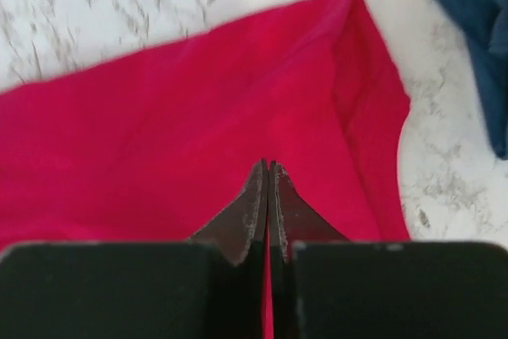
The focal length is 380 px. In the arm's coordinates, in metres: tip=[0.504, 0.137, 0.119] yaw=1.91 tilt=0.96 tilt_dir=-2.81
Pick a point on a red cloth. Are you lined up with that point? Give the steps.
Red cloth: at (130, 148)
Where the gripper would land if it went straight down: (270, 165)
Offset right in the image ≈ -0.091 m
Offset up in the image ≈ 0.012 m
Image right, in the arm's axes = (cos(yaw), sin(yaw)) = (cos(1.91), sin(1.91)) = (-0.333, 0.943)
Image up, in the arm's axes = (-sin(yaw), cos(yaw)) = (-0.943, -0.333)
Move = offset right × image right + offset up × image up = -0.091 × (-0.333, 0.943) + 0.012 × (-0.943, -0.333) = (0.019, -0.090) m
Goal = tip + move = (0.504, 0.137) + (0.019, -0.090) = (0.523, 0.047) m
Length of the move = √(0.019² + (-0.090)²) = 0.092 m
Lined up (within 0.02 m)? 0.092 ≥ 0.02, so no
